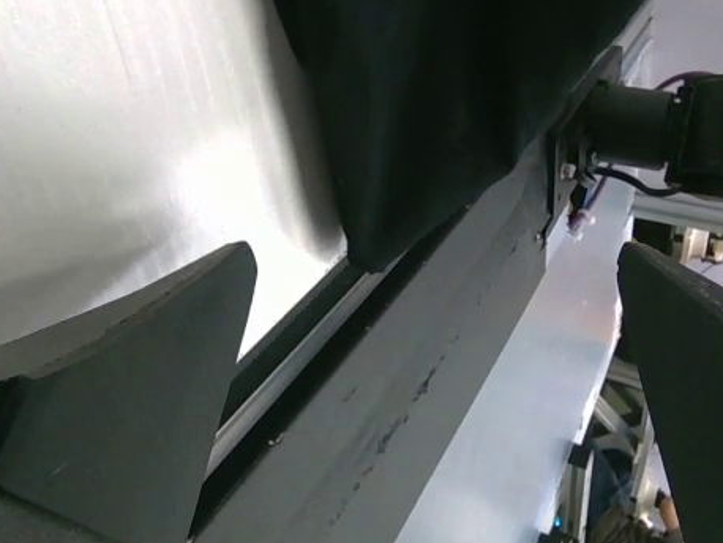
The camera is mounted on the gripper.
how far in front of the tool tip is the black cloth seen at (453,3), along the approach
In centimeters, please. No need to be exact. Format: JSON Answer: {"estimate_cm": 11}
